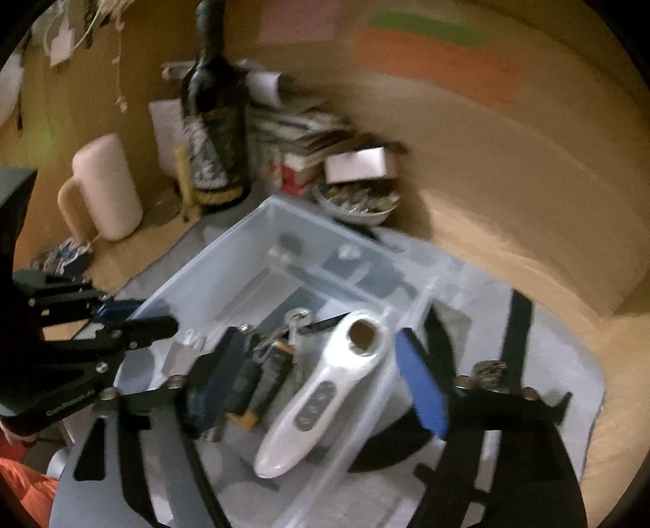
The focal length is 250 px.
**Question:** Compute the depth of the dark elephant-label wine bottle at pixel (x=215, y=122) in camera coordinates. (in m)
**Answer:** 0.205

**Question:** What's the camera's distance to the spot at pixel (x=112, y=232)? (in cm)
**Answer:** 27.9

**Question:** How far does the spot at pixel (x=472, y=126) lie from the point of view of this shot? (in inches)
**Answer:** 8.6

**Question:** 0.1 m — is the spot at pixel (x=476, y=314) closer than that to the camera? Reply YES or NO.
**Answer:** NO

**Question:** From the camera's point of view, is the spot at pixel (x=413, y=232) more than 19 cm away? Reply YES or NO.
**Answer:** YES

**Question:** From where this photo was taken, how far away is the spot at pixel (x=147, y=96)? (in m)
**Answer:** 0.249

